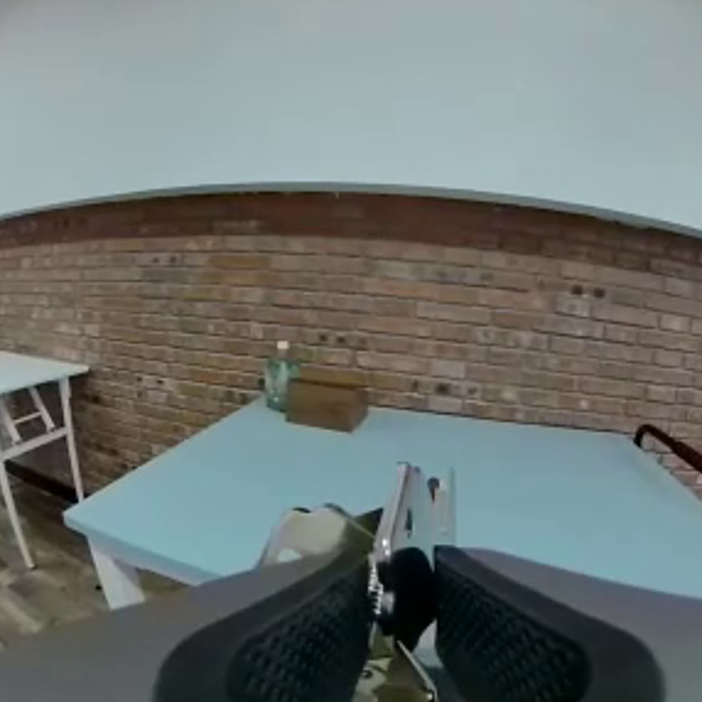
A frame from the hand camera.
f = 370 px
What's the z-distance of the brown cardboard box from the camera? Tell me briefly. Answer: It's roughly 0.93 metres from the lens.
